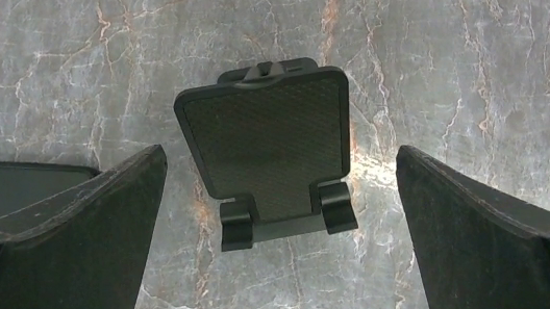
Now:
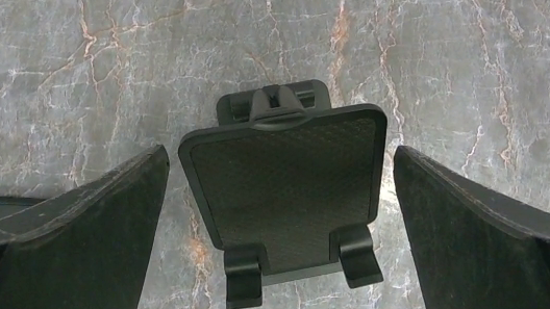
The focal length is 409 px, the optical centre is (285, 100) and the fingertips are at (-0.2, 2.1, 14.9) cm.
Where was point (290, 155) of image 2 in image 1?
[267, 112]
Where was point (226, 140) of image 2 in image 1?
[212, 97]
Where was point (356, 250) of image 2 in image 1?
[336, 203]
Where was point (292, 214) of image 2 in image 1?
[274, 166]
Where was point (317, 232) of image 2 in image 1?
[298, 184]
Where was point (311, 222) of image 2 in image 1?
[292, 174]
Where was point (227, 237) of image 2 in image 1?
[220, 187]
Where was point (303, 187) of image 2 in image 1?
[282, 141]
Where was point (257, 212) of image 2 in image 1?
[244, 164]
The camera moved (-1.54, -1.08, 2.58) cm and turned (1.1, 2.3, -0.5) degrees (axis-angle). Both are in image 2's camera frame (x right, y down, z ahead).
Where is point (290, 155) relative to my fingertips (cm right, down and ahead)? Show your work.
Same point in image 1: (267, 112)
Lens distortion: small
With the camera's turn undone = (267, 112) rotated by (-1.1, -2.3, 0.5) degrees = (250, 120)
Disparity in x = 250 - 290 = -40 px
Pixels from centre = 250 - 285 = -35 px
Depth = (focal length * move right - pixels from centre * move ahead) / disparity = (409 * (-1.54) - (-35) * 2.58) / (-40) = (-629.86 - (-90.3)) / (-40) = -539.56 / (-40) = 13.5 cm
Right of the camera = (x - centre x) * depth / focal length = (290 - 285) * 13.5 / 409 = 0.2 cm
Down from the camera = (y - centre y) * depth / focal length = (155 - 100) * 13.5 / 409 = 1.8 cm
From the fingertips = (right, down, depth) - fingertips = (0.2, 1.8, 13.5) - (-0.2, 2.1, 14.9) = (0.4, -0.3, -1.4) cm
Between the fingers? maybe
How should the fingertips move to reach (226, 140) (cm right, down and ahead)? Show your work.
Same point in image 1: (212, 97)
Lens distortion: small
With the camera's turn undone = (212, 97) rotated by (-1.1, -2.3, 0.5) degrees = (195, 104)
Disparity in y = 104 - 140 = -36 px
Pixels from centre = 104 - 100 = 4 px
Depth = (focal length * move down - pixels from centre * move ahead) / disparity = (409 * (-1.08) - 4 * 2.58) / (-36) = (-441.72 - 10.32) / (-36) = -452.04 / (-36) = 12.6 cm
Right of the camera = (x - centre x) * depth / focal length = (226 - 285) * 12.6 / 409 = -1.8 cm
Down from the camera = (y - centre y) * depth / focal length = (140 - 100) * 12.6 / 409 = 1.2 cm
From the fingertips = (right, down, depth) - fingertips = (-1.8, 1.2, 12.6) - (-0.2, 2.1, 14.9) = (-1.6, -0.9, -2.3) cm
Between the fingers? no
